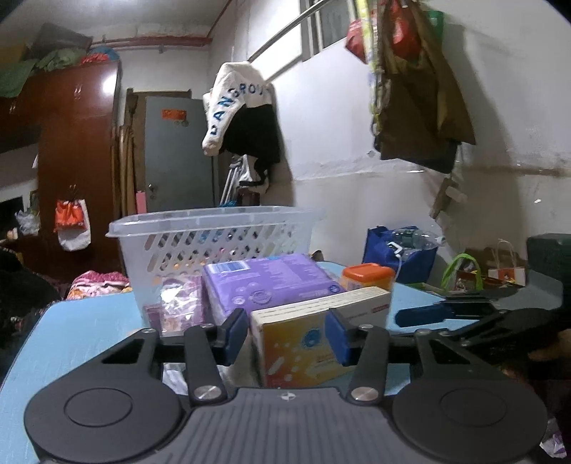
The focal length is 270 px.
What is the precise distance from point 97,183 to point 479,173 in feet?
8.52

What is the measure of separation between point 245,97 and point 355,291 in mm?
1504

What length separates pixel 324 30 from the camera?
1097 mm

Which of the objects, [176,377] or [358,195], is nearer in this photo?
[176,377]

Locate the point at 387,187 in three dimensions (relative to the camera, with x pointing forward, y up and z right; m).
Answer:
(0.929, 0.249, 0.381)

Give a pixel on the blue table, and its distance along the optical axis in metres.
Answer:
[79,343], 0.233 metres

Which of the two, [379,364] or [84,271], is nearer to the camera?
[379,364]

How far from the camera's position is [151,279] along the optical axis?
0.29 metres

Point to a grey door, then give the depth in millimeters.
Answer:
[178, 154], 2485 millimeters

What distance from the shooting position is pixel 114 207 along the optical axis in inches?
80.12

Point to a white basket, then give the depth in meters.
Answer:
(214, 236), 0.305 meters

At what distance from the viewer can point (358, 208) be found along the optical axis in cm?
107.3

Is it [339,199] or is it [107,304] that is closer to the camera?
[107,304]

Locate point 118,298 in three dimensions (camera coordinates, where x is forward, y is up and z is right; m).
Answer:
(0.375, -0.073, -0.277)

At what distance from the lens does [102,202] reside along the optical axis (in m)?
1.93

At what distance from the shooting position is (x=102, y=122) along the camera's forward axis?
5.750 ft

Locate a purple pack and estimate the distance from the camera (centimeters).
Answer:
(271, 282), 23.7 centimeters

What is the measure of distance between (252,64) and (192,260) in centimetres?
194.5

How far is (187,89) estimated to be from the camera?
252.1cm

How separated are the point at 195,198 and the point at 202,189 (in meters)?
0.13

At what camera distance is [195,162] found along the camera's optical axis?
2609mm

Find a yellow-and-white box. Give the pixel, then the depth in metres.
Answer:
[307, 343], 0.194 metres
